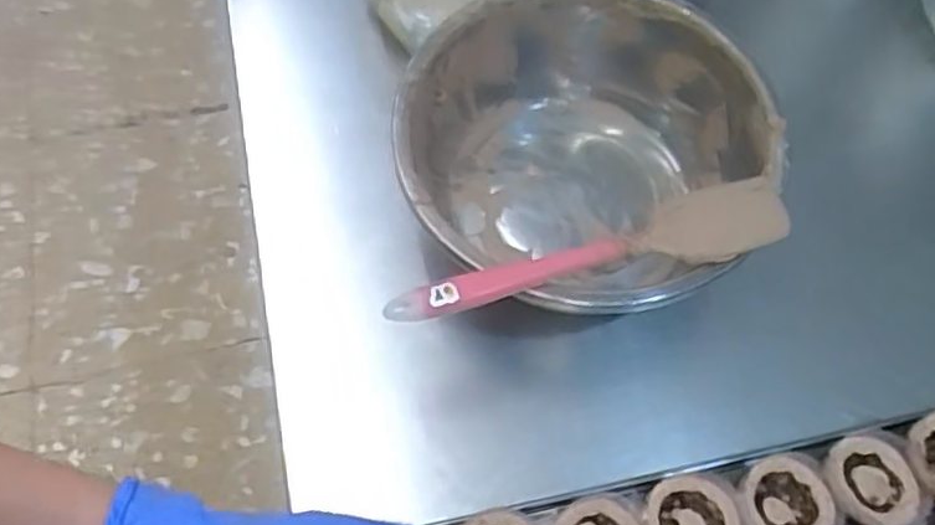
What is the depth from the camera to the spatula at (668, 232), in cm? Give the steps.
Edges: (393, 321), (779, 193)
Actual size across the line of sight ≈ 25.8 cm
Apparent size = sqrt((779 - 393)^2 + (321 - 193)^2) = 407 px
Focal length ≈ 820 px
Depth = focal length * actual size / apparent size = 820 * 25.8 / 407 = 52.0 cm
